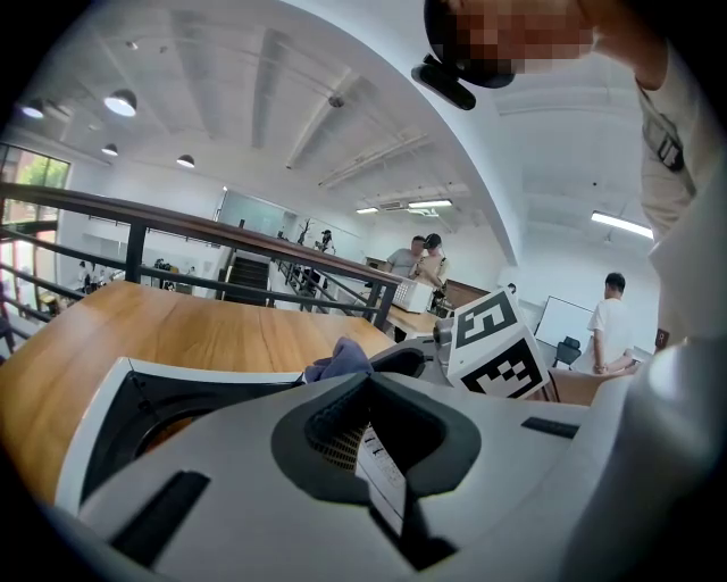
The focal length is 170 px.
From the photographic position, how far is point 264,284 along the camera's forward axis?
4.917 meters

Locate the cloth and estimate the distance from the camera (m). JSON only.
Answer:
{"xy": [337, 362], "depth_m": 0.171}

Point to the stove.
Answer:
(115, 398)

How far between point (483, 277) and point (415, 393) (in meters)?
4.568

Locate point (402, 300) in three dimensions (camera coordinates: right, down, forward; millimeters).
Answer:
(322, 96, 1419)

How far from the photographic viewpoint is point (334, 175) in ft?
14.959

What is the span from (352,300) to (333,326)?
101.5cm

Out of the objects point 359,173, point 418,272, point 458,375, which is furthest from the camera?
point 359,173

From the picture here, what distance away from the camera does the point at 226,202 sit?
4451 mm

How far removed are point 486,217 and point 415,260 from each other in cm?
110.7

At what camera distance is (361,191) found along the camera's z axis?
5.279m

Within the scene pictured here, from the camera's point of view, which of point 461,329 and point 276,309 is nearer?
point 461,329

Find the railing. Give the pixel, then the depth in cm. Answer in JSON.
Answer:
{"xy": [226, 233], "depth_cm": 50.1}

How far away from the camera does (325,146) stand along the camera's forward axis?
3.463 metres

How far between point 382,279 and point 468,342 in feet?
2.832

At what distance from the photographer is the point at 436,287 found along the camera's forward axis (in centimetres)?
190.0

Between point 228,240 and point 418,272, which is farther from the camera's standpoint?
point 418,272

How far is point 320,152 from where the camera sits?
378.3 cm

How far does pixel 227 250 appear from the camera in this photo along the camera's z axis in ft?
12.527

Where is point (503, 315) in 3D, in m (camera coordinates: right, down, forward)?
(0.108, 0.020, 0.111)
